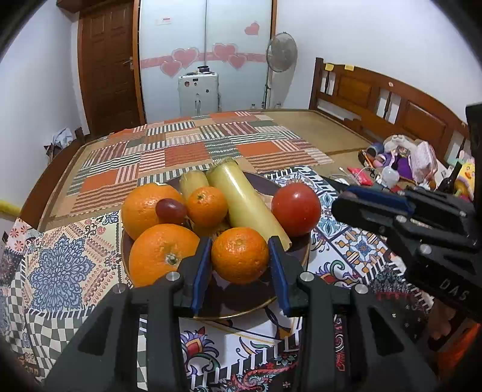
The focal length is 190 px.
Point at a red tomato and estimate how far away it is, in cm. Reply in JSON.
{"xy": [295, 204], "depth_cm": 15.4}
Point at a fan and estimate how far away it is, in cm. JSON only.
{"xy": [282, 52], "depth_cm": 129.4}
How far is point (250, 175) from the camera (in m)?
0.248
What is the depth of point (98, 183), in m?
0.569
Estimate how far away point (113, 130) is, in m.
2.039
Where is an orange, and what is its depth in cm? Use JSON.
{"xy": [159, 249], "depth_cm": 10.8}
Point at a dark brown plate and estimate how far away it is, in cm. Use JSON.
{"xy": [226, 300], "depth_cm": 12.9}
